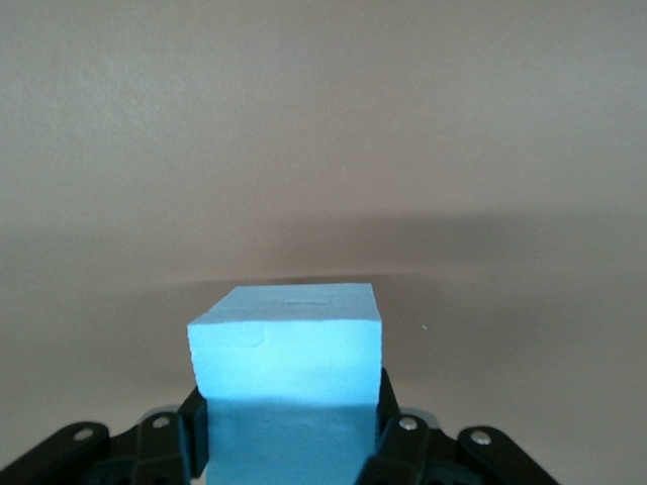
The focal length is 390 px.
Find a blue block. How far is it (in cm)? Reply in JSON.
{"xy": [286, 356], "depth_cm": 12.1}
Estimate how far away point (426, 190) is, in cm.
22.3
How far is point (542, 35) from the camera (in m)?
0.21
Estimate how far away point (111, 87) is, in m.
0.20
